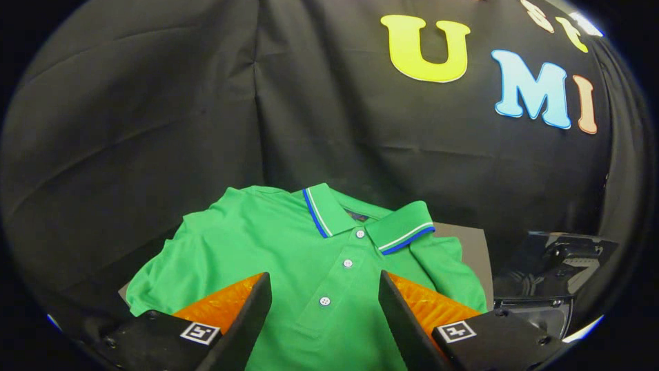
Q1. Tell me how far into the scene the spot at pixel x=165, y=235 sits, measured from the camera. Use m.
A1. 0.579

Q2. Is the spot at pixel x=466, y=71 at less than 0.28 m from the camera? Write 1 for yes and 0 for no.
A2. 0

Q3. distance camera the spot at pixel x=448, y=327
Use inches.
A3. 2.5

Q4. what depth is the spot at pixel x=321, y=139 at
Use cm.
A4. 80.1

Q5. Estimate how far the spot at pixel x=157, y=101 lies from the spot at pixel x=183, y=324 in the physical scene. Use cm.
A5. 66.9

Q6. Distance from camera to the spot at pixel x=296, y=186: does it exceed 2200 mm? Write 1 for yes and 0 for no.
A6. 0

